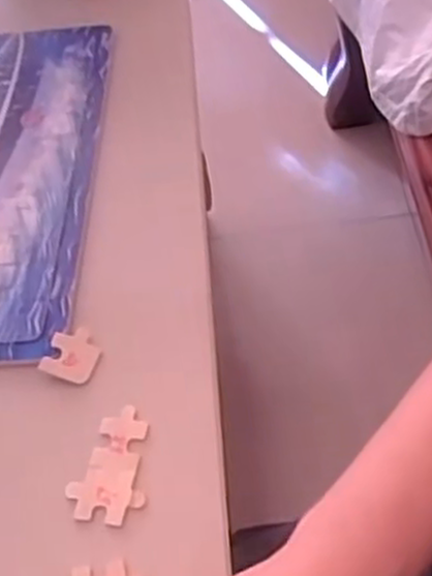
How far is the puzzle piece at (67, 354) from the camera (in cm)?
42.9
